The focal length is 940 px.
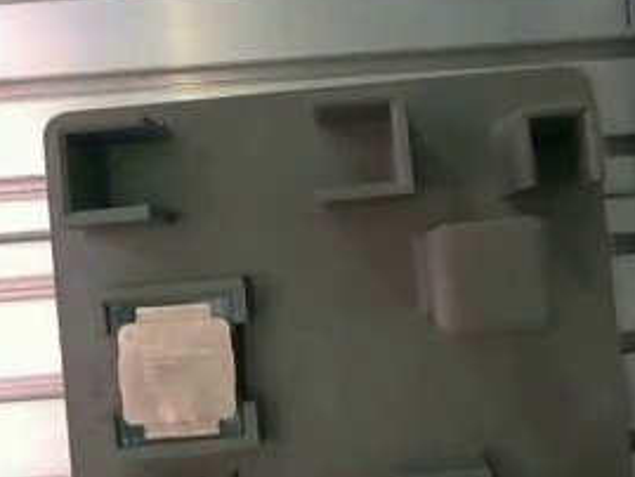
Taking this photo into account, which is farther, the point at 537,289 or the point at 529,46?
the point at 529,46

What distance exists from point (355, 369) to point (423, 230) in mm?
61

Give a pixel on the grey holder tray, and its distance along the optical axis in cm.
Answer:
(324, 289), 36.8 cm

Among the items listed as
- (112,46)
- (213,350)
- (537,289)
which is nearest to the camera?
(537,289)

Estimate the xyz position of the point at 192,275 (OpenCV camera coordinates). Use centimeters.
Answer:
(-4.8, 1.4, 36.9)

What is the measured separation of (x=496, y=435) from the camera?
367mm

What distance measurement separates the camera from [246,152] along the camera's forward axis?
14.53 inches

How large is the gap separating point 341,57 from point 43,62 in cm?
11.9

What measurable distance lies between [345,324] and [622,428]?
4.60 inches

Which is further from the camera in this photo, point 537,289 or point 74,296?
point 74,296

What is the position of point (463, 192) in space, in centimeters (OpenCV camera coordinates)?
(5.8, -1.8, 36.7)

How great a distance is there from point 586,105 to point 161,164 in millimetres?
164

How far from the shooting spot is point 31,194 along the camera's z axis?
379 millimetres

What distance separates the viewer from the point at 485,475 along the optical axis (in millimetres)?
343

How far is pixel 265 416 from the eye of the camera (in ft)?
1.210

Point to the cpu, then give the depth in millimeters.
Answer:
(175,369), 355 millimeters

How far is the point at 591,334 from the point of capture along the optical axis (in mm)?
367

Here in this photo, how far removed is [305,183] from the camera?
36.8cm

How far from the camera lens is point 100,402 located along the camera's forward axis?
36.9 centimetres
